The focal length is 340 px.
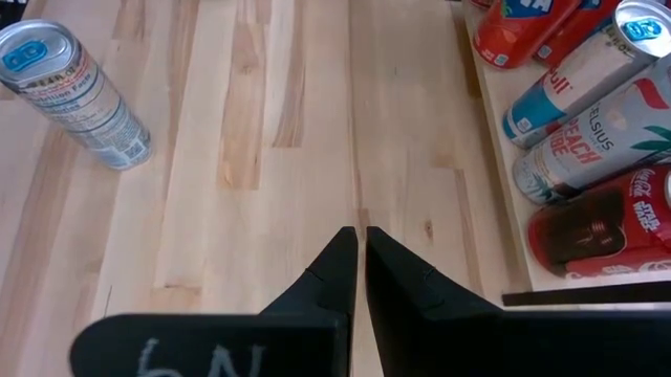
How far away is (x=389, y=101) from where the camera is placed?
396 millimetres

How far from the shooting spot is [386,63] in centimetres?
41.6

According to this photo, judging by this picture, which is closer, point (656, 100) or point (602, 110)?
point (656, 100)

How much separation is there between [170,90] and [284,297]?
1.212 feet

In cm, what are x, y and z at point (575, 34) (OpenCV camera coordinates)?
(24.1, -15.0, 33.5)

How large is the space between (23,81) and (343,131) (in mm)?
263

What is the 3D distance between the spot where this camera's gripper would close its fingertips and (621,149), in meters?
0.217

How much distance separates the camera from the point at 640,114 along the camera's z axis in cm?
20.5

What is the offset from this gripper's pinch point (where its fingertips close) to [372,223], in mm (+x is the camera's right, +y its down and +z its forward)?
(30, 20, 233)

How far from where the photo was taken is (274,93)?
15.05 inches

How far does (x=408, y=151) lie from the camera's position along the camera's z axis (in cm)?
37.6

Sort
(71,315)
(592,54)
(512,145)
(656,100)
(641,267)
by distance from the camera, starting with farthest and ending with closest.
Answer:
(512,145) → (71,315) → (592,54) → (641,267) → (656,100)

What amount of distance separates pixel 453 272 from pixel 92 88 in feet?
1.121

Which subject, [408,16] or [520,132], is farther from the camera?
[408,16]

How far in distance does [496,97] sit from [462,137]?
0.179 ft

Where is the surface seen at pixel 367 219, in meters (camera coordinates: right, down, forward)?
(0.035, 0.035, 0.343)

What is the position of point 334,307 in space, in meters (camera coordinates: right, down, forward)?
(0.000, 0.021, 0.059)

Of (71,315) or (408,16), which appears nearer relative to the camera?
(71,315)

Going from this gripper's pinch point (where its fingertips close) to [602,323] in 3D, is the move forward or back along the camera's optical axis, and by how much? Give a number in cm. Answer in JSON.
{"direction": "back", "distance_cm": 7.4}

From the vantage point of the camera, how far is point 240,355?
0.119 ft

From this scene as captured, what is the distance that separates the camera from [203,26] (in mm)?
404

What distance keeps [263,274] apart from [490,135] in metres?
0.295

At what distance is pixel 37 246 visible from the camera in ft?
0.982

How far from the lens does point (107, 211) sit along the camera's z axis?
317mm

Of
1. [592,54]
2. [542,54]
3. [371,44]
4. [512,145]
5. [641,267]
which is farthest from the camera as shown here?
[371,44]

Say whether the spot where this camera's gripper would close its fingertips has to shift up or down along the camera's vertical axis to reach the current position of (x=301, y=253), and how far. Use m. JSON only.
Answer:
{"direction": "down", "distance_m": 0.047}

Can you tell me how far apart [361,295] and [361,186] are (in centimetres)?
10.8
